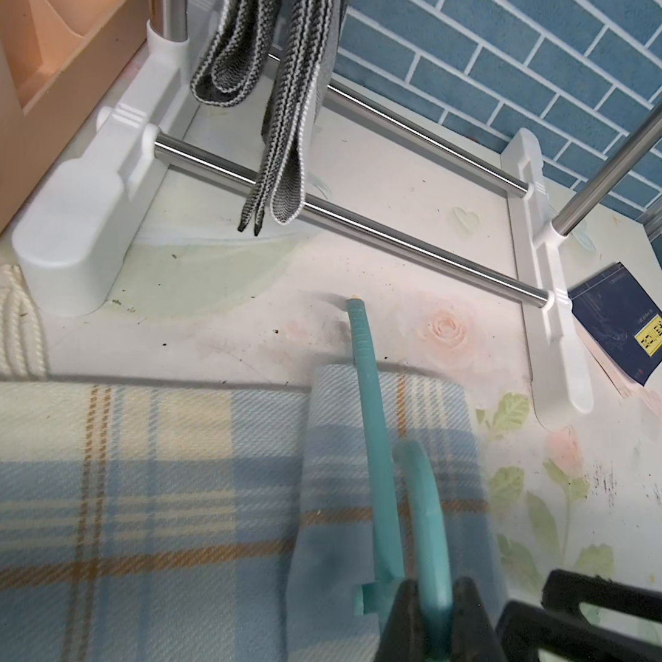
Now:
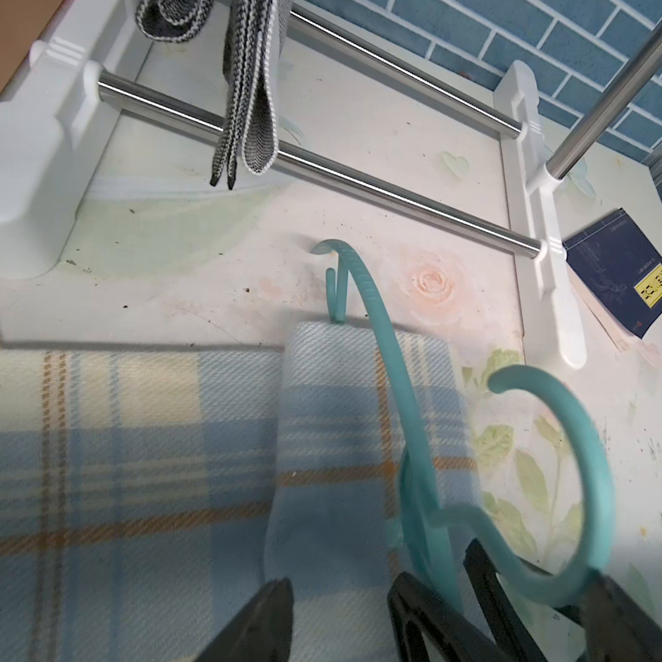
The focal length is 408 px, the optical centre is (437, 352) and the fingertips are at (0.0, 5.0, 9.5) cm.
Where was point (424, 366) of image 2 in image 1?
[441, 409]
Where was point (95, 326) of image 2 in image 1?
[135, 362]
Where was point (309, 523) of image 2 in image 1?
[331, 563]
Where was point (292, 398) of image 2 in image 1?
[317, 437]
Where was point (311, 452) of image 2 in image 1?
[335, 491]
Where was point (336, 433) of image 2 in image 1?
[358, 473]
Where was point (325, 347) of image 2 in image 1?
[349, 389]
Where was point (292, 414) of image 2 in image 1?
[317, 453]
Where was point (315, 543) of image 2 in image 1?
[337, 583]
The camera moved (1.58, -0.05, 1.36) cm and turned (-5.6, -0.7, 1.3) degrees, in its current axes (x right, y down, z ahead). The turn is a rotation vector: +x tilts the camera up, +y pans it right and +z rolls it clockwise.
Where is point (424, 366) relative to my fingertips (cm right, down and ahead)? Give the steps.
Same point in image 1: (441, 409)
Lens distortion: small
Corrected for the turn = (441, 409) rotated by (5.6, 0.7, -1.3) degrees = (447, 369)
Shift in x = 447 - 424 = 23 px
Pixels from centre = 447 - 437 = 10 px
Depth = (focal length * move right - pixels from centre * move ahead) / shift = (408 * 1.58 - 10 * 1.36) / 23 = (644.64 - 13.6) / 23 = 631.04 / 23 = 27.4 cm
Right of the camera = (x - centre x) * depth / focal length = (424 - 437) * 27.4 / 408 = -0.9 cm
Down from the camera = (y - centre y) * depth / focal length = (366 - 352) * 27.4 / 408 = 0.9 cm
From the fingertips = (right, down, depth) - fingertips = (-0.9, 0.9, 27.4) - (0.0, 5.0, 9.5) = (-0.9, -4.1, 17.9) cm
Is that point where the fingertips would close? no
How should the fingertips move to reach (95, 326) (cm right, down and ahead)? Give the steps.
Same point in image 1: (135, 362)
Lens distortion: small
Corrected for the turn = (135, 362) rotated by (5.6, 0.7, -1.3) degrees = (142, 329)
Shift in x = 142 - 95 = 47 px
Pixels from centre = 142 - 437 = -295 px
Depth = (focal length * move right - pixels from centre * move ahead) / shift = (408 * 1.58 - (-295) * 1.36) / 47 = (644.64 - (-401.2)) / 47 = 1045.84 / 47 = 22.3 cm
Right of the camera = (x - centre x) * depth / focal length = (95 - 437) * 22.3 / 408 = -18.7 cm
Down from the camera = (y - centre y) * depth / focal length = (326 - 352) * 22.3 / 408 = -1.4 cm
From the fingertips = (right, down, depth) - fingertips = (-18.7, -1.4, 22.3) - (0.0, 5.0, 9.5) = (-18.7, -6.4, 12.8) cm
Is that point where the fingertips would close? no
